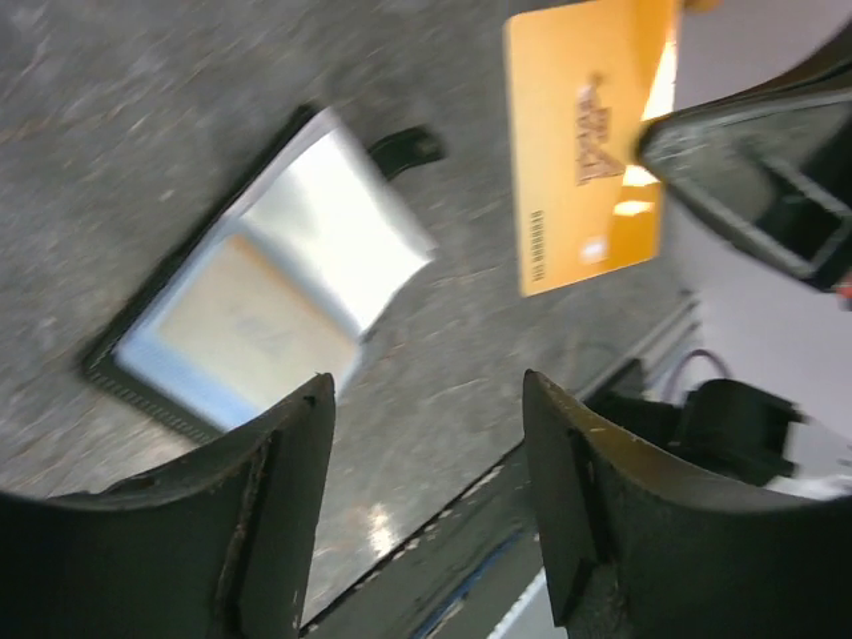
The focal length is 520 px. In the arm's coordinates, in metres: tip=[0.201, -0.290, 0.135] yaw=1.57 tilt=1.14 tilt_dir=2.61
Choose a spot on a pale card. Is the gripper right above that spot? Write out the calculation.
Pale card: pixel (246, 320)
Spot straight below the gripper: (233, 372)
Offset right in the image ≈ 0.006 m
Offset up in the image ≈ 0.024 m
Image right, in the arm's axes = (cos(yaw), sin(yaw)) = (cos(1.57), sin(1.57)) = (0.001, 1.000)
Image up, in the arm's axes = (-sin(yaw), cos(yaw)) = (-1.000, 0.001)
Move = offset right · image right + offset up · image up = 0.006 · (0.001, 1.000) + 0.024 · (-1.000, 0.001) = (-0.024, 0.006) m
Goal = tip + move = (0.201, -0.290) + (-0.024, 0.006) = (0.177, -0.284) m
Distance to move = √((-0.024)² + 0.006²) = 0.025 m
Lined up (within 0.02 m)? 0.025 ≥ 0.02, so no
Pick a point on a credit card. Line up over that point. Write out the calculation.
Credit card: pixel (579, 135)
Spot straight below the gripper: (233, 372)
Offset right in the image ≈ 0.038 m
Offset up in the image ≈ 0.078 m
Image right, in the arm's axes = (cos(yaw), sin(yaw)) = (cos(1.57), sin(1.57)) = (0.001, 1.000)
Image up, in the arm's axes = (-sin(yaw), cos(yaw)) = (-1.000, 0.001)
Move = offset right · image right + offset up · image up = 0.038 · (0.001, 1.000) + 0.078 · (-1.000, 0.001) = (-0.078, 0.038) m
Goal = tip + move = (0.201, -0.290) + (-0.078, 0.038) = (0.123, -0.252) m
Distance to move = √((-0.078)² + 0.038²) = 0.087 m
Lined up to begin with (within 0.02 m)? 0.087 ≥ 0.02, so no
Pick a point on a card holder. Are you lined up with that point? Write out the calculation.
Card holder: pixel (272, 300)
Spot straight below the gripper: (233, 372)
Offset right in the image ≈ 0.018 m
Offset up in the image ≈ 0.033 m
Image right, in the arm's axes = (cos(yaw), sin(yaw)) = (cos(1.57), sin(1.57)) = (0.001, 1.000)
Image up, in the arm's axes = (-sin(yaw), cos(yaw)) = (-1.000, 0.001)
Move = offset right · image right + offset up · image up = 0.018 · (0.001, 1.000) + 0.033 · (-1.000, 0.001) = (-0.033, 0.018) m
Goal = tip + move = (0.201, -0.290) + (-0.033, 0.018) = (0.168, -0.272) m
Distance to move = √((-0.033)² + 0.018²) = 0.038 m
Lined up (within 0.02 m)? 0.038 ≥ 0.02, so no
